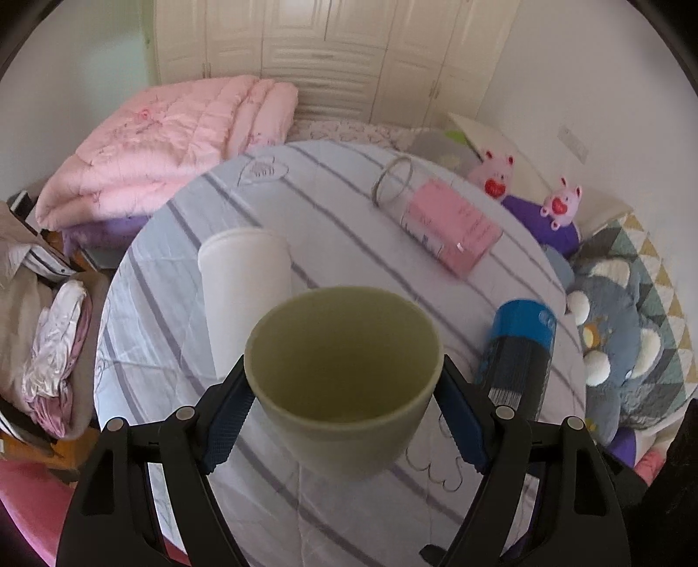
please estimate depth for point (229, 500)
about 12.8 centimeters

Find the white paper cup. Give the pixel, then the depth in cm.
(244, 284), 15.9 centimeters

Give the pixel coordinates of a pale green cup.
(345, 371)

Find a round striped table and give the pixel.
(349, 502)

